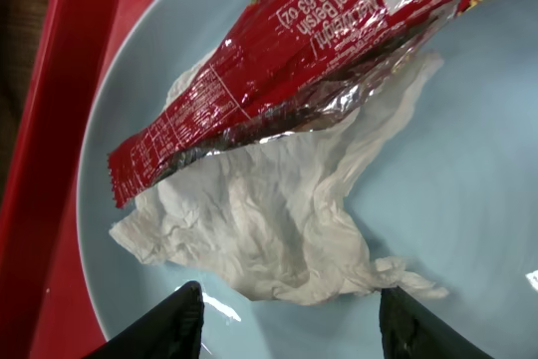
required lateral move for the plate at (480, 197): right
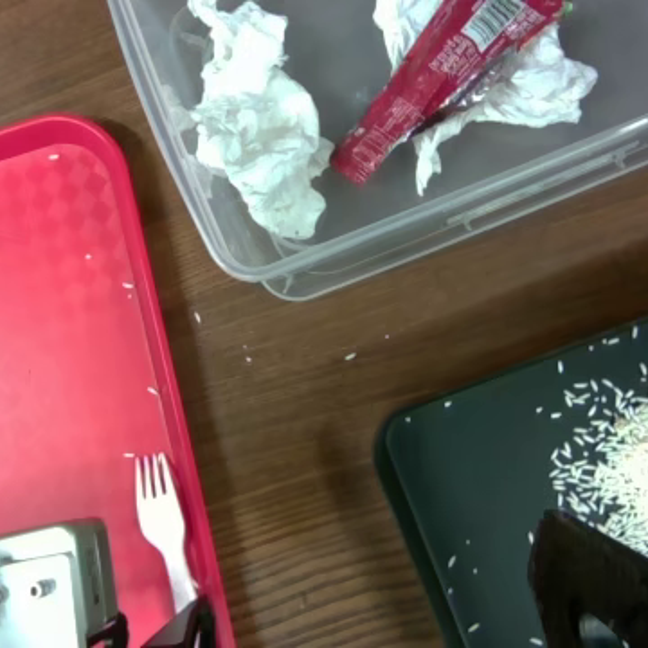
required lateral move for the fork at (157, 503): left
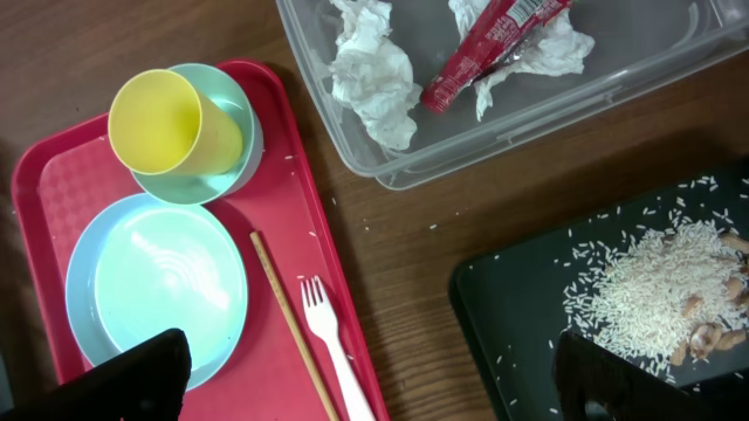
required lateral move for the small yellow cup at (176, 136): left
